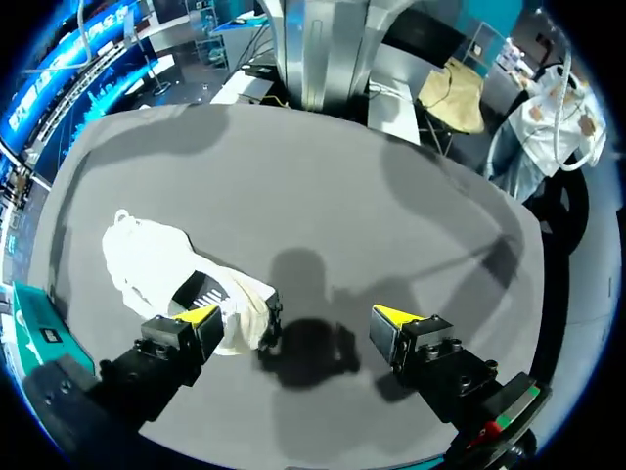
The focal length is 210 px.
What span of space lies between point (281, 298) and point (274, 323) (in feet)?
0.130

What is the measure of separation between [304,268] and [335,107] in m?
0.631

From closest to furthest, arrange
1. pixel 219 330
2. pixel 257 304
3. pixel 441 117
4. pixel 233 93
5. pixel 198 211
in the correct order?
pixel 219 330 → pixel 257 304 → pixel 198 211 → pixel 233 93 → pixel 441 117

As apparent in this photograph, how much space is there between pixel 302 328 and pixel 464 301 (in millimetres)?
266

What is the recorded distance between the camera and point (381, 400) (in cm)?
20.8

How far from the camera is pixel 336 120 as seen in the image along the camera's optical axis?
0.340 metres

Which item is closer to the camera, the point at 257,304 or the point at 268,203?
the point at 257,304

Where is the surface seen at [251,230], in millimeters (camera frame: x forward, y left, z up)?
(273, 74, 5)

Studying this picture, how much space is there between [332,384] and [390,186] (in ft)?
0.992

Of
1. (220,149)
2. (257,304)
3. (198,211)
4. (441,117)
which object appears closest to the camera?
(257,304)

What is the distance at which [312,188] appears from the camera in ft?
0.969

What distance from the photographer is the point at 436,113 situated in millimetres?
1029

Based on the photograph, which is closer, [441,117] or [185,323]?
[185,323]

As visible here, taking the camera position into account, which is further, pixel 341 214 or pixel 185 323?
pixel 341 214

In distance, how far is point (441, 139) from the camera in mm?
1300

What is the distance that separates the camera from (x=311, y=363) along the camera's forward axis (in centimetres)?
22.5

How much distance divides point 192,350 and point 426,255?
0.311m

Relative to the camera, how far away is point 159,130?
1.060ft

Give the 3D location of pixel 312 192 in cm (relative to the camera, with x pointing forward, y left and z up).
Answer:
(29.4, -0.8, 6.0)

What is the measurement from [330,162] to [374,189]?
81 millimetres

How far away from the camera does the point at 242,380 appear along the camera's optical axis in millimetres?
212

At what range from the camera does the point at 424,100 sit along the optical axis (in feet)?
3.296

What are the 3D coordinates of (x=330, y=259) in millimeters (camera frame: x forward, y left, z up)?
(267, -30, -33)
